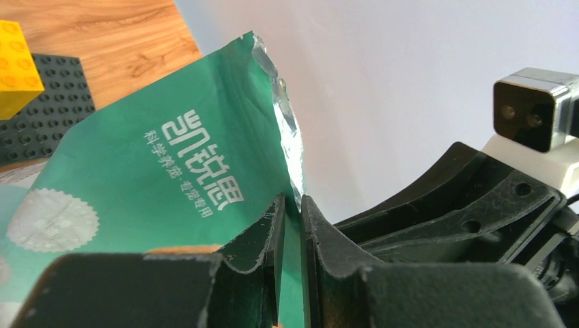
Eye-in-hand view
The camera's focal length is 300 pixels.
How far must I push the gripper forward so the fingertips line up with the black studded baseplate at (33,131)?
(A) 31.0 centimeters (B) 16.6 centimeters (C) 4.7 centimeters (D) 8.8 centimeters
(B)

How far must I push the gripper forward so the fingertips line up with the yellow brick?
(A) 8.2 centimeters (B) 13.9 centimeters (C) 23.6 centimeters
(B)

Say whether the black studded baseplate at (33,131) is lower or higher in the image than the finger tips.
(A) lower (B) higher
(B)

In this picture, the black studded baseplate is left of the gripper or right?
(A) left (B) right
(A)

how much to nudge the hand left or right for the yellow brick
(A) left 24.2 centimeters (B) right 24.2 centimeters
(A)

